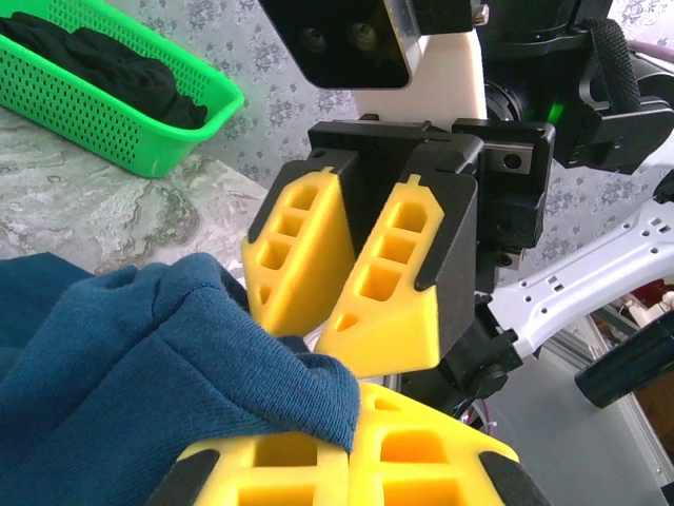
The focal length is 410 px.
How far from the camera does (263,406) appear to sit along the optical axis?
0.223ft

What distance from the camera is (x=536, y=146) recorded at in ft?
0.448

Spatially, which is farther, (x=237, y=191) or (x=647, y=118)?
(x=237, y=191)

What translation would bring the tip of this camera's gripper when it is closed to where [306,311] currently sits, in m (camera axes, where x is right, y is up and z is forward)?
(-0.013, 0.015, 0.050)

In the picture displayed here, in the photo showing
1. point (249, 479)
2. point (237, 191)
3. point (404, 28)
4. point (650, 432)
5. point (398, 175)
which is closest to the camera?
point (249, 479)

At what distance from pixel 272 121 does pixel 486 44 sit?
55.8 centimetres

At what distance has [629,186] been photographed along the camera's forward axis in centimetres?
64.6

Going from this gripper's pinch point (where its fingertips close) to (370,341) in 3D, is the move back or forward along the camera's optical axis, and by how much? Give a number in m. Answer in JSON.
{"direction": "forward", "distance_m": 0.019}

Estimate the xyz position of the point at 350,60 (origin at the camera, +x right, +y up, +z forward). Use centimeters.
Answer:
(0.3, 6.2, 13.2)

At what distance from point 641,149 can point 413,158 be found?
158mm

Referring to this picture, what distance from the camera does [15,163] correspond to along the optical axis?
0.435 meters

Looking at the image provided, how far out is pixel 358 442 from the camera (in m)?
0.066

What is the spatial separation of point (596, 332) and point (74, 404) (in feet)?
3.831

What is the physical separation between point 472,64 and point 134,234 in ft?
1.373

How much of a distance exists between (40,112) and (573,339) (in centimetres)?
101.6

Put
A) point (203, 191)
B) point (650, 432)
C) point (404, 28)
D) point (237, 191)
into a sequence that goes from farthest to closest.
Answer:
point (650, 432)
point (237, 191)
point (203, 191)
point (404, 28)

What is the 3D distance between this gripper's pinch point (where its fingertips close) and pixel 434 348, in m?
0.038

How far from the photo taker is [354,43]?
12.5 cm

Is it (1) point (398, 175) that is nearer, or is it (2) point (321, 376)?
(2) point (321, 376)

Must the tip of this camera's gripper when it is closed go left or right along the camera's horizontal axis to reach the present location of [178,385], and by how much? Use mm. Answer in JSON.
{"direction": "left", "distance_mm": 31}

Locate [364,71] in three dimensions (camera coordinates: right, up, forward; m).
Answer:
(0.007, 0.059, 0.133)

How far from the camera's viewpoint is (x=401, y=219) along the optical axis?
0.424 feet

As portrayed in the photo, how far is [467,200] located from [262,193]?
1.852 feet

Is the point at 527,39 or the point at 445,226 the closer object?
the point at 445,226

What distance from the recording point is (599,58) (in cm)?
18.9

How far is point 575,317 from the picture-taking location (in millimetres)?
397

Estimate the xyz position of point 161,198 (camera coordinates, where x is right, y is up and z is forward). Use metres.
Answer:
(-0.228, 0.069, 0.519)
